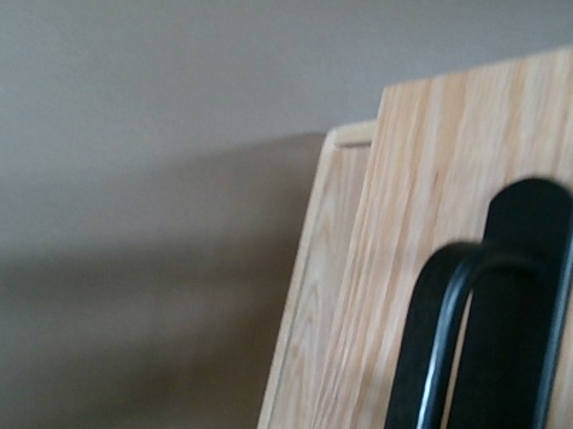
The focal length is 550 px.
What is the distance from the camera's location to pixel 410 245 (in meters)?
0.23

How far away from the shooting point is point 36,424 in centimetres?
33.7

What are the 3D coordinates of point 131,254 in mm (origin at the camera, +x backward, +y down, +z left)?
(-367, 27, 103)

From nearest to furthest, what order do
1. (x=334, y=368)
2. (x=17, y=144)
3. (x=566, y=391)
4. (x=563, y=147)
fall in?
1. (x=566, y=391)
2. (x=563, y=147)
3. (x=334, y=368)
4. (x=17, y=144)

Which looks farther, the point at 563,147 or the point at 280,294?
the point at 280,294

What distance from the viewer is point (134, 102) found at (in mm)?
366

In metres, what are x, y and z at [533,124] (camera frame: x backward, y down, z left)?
(-0.200, -0.033, -0.089)

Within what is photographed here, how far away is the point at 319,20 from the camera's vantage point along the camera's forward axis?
427 millimetres

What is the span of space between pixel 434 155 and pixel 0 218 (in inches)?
9.90

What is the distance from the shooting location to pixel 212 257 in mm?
397

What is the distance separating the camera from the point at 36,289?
1.106ft

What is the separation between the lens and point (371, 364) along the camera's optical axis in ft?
0.75

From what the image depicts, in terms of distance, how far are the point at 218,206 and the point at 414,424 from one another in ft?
0.94

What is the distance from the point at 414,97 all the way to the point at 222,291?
213 millimetres

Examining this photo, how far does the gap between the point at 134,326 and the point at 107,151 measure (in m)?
0.12

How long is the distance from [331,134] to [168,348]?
20.1 centimetres

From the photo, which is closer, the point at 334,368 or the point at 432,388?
the point at 432,388

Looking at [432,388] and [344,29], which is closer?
[432,388]

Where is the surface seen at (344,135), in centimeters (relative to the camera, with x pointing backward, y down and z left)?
(-40.9, -5.8, -4.3)

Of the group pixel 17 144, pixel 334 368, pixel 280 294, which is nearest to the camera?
pixel 334 368

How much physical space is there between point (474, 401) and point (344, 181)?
0.765 ft

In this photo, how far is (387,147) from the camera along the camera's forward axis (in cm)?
25.7

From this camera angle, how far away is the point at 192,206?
1.274 ft
